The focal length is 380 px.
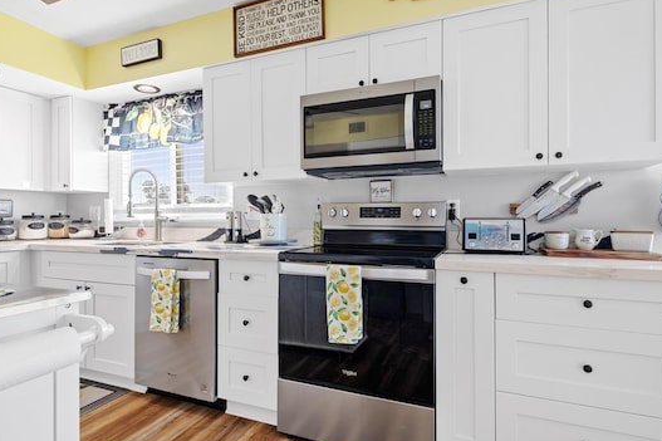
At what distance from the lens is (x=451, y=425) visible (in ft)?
5.57

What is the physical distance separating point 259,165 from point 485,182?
1.38 m

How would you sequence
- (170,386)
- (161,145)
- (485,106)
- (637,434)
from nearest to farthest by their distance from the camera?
(637,434) < (485,106) < (170,386) < (161,145)

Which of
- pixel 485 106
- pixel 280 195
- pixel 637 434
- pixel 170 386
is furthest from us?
pixel 280 195

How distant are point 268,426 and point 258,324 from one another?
0.56 metres

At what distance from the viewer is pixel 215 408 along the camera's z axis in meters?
2.25

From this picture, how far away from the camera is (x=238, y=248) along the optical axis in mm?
2272

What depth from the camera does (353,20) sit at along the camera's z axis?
2.18 m

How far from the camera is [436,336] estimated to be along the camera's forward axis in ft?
5.65

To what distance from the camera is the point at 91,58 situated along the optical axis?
3102 millimetres

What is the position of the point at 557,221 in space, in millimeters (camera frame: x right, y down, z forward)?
(1210, 6, 2065)

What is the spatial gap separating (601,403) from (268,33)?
8.30 feet

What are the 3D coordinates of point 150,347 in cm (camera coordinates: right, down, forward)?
(-111, 78, 235)

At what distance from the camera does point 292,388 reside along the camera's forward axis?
1974mm

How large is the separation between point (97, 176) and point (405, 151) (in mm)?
2938

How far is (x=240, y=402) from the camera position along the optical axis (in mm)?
2150

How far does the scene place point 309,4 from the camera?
7.51 feet

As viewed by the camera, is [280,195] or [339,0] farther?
[280,195]

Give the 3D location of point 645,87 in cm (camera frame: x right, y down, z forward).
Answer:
(136, -58, 168)

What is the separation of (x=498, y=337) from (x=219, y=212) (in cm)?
224

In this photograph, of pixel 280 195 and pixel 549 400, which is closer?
pixel 549 400

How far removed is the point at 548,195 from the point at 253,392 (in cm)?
188
